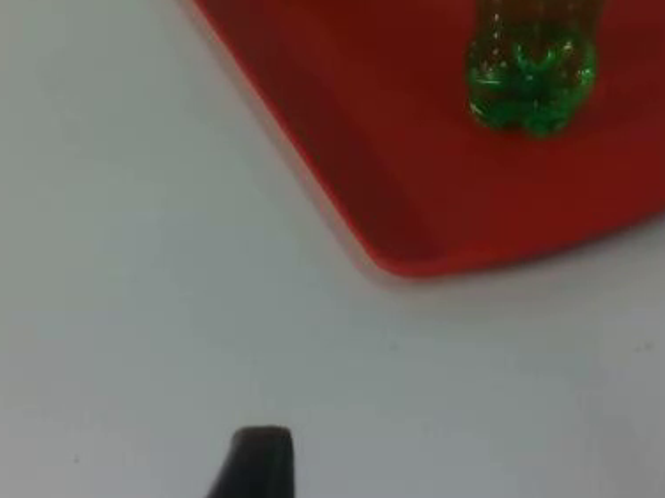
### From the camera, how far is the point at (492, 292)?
486mm

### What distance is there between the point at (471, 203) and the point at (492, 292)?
49mm

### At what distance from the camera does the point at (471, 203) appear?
513mm

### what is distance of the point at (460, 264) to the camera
478mm

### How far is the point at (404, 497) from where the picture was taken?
429mm

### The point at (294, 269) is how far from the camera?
497mm

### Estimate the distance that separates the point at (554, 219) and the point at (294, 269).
121mm

